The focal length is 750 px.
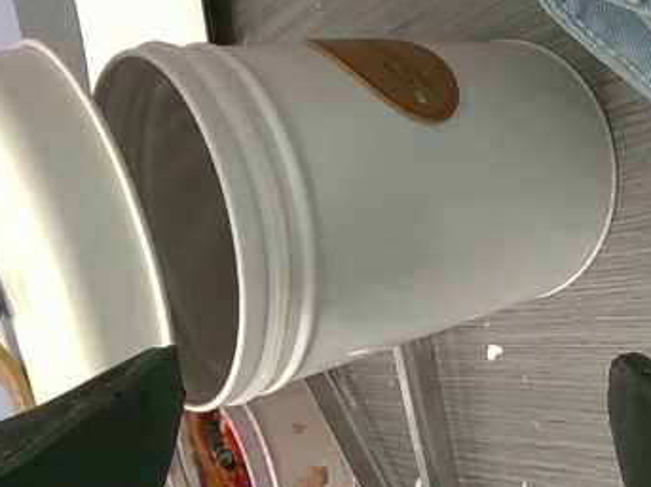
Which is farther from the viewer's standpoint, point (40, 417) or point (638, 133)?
point (638, 133)

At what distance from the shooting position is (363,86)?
0.697ft

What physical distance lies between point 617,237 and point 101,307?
186 millimetres

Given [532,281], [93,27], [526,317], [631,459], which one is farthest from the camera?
[93,27]

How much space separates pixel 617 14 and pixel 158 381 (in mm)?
166

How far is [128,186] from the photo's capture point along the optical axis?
17.1cm

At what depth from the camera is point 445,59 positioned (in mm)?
240

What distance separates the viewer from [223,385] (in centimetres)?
21.6

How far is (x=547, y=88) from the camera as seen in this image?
0.255 meters

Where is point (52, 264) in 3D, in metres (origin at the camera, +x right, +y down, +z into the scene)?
(-0.057, 0.005, 0.164)

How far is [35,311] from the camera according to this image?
17.4 centimetres

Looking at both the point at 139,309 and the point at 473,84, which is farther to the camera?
the point at 473,84

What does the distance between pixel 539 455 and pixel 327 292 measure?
173mm

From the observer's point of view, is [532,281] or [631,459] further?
[532,281]

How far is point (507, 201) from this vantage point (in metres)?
0.230

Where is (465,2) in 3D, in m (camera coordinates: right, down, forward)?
(0.058, -0.099, 0.307)

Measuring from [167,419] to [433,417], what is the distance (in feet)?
0.804

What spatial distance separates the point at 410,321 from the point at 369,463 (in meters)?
0.214

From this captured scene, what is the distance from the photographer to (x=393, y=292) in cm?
21.3

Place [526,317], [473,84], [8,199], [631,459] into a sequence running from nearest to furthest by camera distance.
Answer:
[631,459], [8,199], [473,84], [526,317]

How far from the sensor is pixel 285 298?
0.189m

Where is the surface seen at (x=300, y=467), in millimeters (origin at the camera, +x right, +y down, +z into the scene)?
(-14, 128, 425)

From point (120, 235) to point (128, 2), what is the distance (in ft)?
1.366
